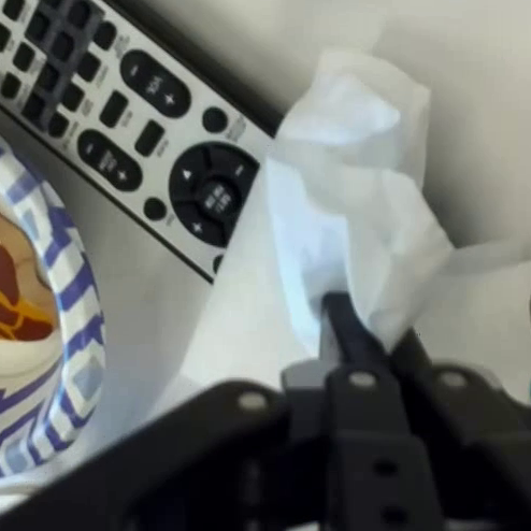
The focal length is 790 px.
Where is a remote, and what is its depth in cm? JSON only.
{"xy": [39, 29], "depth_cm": 20.5}
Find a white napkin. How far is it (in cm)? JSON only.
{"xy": [340, 231], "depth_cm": 15.9}
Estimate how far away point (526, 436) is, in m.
0.105
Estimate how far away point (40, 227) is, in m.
0.211
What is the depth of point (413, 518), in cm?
8.9
